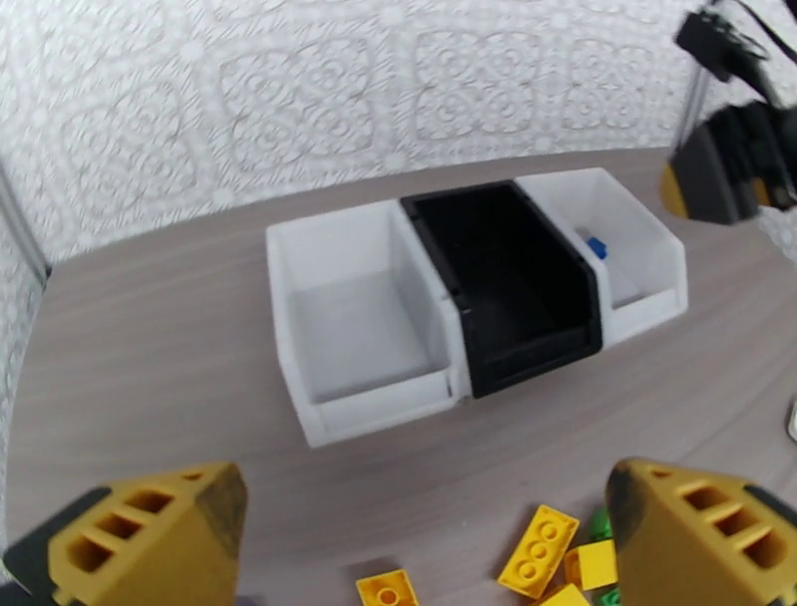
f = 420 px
how far forward along the approach axis is the yellow brick near (591,564) relative to the finger tips -> Still 3.8 cm.
Where's the white bin near (367,320) relative to the claw, left or right? -> Going by the photo, left.
How much further along its pointing direction must the tool tip go to reach the level of the small yellow lego near (532,564)? -> 5.3 cm more.
Align with the small yellow lego near (532,564): left or right? -> Right, that's it.
Where do I need to move, side to side and up and down, to be pointing at the yellow brick near (591,564)? -> Move 10.7 cm to the right and 15.7 cm down.
Lateral shift needed to align the end effector with the black bin near (521,287)? -> Estimate: 10.2 cm to the right.
Robot, how far forward along the approach axis is the black bin near (521,287) from your fingertips? -> Around 29.7 cm forward.
